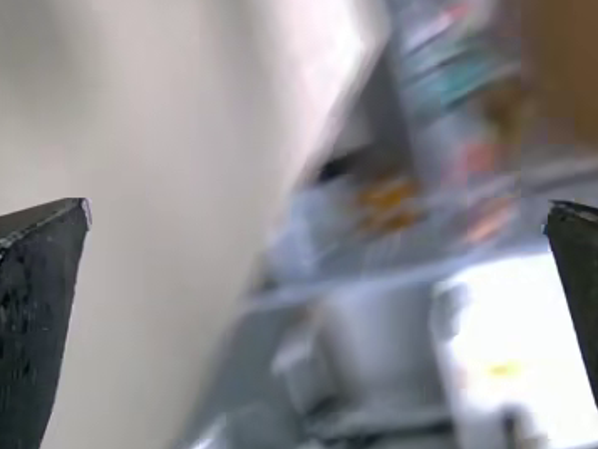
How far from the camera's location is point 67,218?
91 millimetres

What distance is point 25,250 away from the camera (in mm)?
76

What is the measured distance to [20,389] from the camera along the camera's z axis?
75 millimetres

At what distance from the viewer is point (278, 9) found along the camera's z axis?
37.0cm

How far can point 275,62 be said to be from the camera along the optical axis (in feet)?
1.15

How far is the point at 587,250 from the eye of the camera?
0.299 feet
